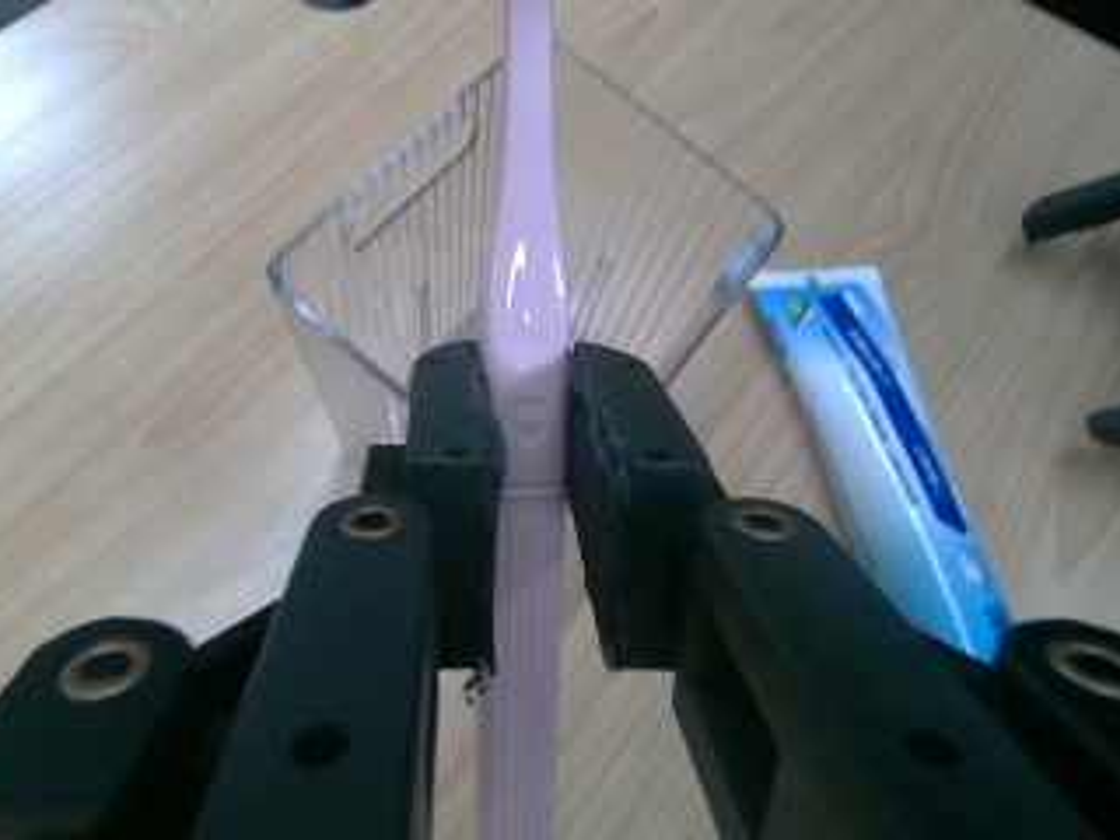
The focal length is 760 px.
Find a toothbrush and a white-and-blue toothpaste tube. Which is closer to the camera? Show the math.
Toothbrush: at (523, 306), depth: about 10.2 cm
White-and-blue toothpaste tube: at (824, 306), depth: about 30.9 cm
Comparison: 10.2 < 30.9
Closer: toothbrush
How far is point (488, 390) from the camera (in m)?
0.101
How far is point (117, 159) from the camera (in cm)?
33.0
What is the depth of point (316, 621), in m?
0.063
